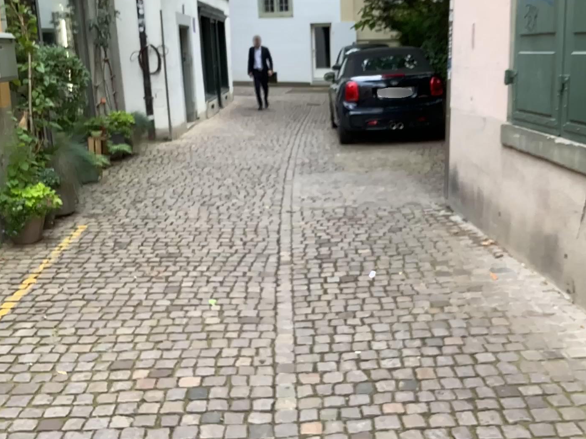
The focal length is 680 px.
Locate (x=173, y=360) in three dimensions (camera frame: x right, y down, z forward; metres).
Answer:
(-0.56, 0.67, 3.25)

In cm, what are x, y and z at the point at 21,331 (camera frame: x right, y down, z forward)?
(-141, 59, 360)

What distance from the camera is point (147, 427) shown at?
269 cm

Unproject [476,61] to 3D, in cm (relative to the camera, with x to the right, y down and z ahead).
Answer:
(133, -115, 487)

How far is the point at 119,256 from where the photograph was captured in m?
4.90

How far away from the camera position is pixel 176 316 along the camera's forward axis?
3772 millimetres

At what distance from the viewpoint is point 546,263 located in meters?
4.02

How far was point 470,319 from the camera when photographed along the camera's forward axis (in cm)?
355

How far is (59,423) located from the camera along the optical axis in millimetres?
2731

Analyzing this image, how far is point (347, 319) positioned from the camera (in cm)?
365

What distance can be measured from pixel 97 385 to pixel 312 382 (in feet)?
3.09

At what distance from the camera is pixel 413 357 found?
10.4 feet

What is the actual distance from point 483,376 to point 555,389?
305 mm

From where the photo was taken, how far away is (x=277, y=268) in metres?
4.54
